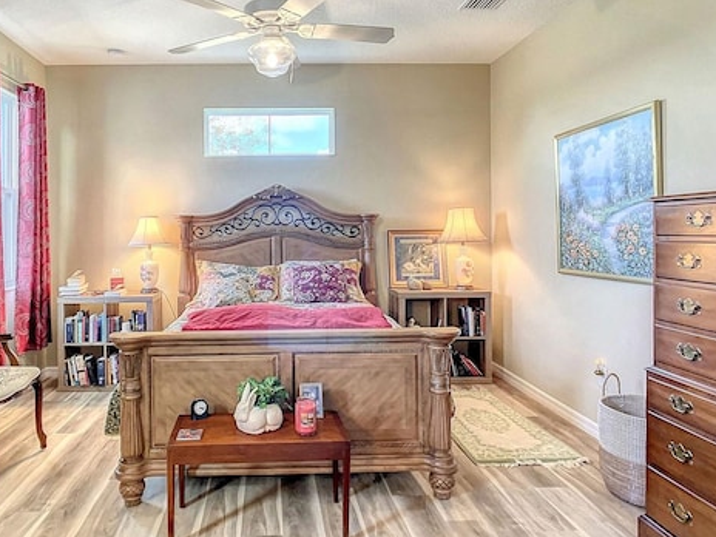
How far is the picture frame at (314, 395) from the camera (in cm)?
239.1
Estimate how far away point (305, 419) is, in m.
2.141
